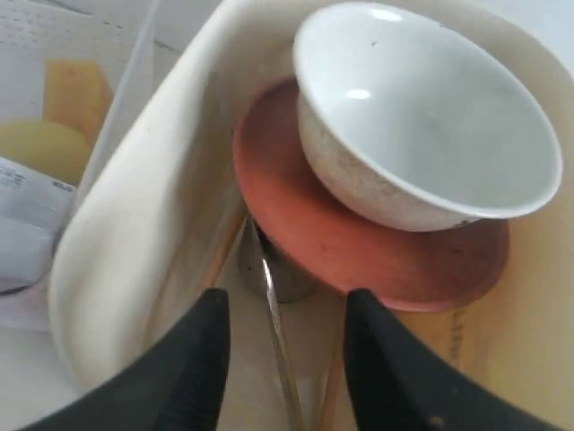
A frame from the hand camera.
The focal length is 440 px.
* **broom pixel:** Broom not found
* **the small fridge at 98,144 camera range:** Small fridge not found
